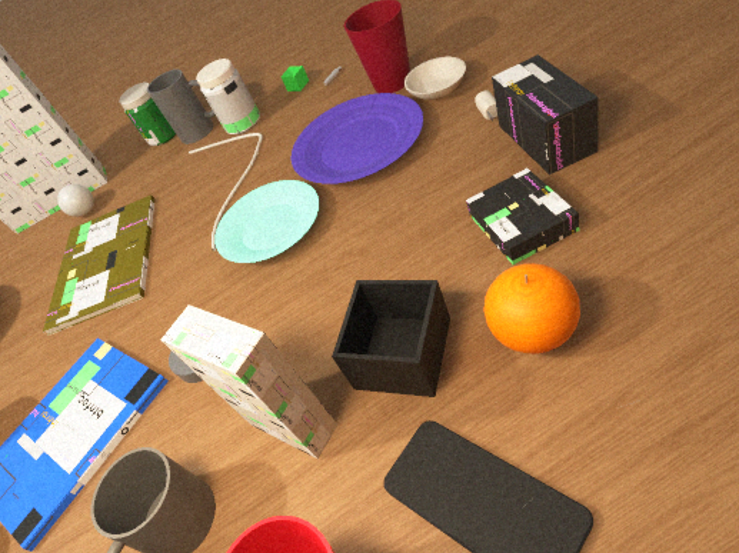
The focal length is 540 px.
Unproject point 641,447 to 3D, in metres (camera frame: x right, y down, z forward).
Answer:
(0.211, 0.134, 0.434)

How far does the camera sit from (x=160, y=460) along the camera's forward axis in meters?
0.497

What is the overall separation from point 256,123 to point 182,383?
1.691ft

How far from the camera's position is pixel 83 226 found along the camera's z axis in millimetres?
899

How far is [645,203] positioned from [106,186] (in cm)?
87.5

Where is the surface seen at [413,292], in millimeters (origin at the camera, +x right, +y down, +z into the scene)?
(43, 16, 538)

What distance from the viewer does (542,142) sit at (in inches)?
24.76

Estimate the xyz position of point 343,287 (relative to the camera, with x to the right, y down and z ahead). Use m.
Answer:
(-0.031, 0.014, 0.640)

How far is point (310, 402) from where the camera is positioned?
479mm

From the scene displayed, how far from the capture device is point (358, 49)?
0.828m

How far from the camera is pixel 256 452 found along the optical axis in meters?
0.534

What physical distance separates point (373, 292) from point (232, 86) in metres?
0.519

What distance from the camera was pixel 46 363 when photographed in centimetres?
71.9

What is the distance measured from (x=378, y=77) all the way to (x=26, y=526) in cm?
74.8

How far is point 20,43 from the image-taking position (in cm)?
184.0

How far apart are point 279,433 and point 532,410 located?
22.9 cm

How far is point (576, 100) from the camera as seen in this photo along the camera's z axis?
60.6 cm
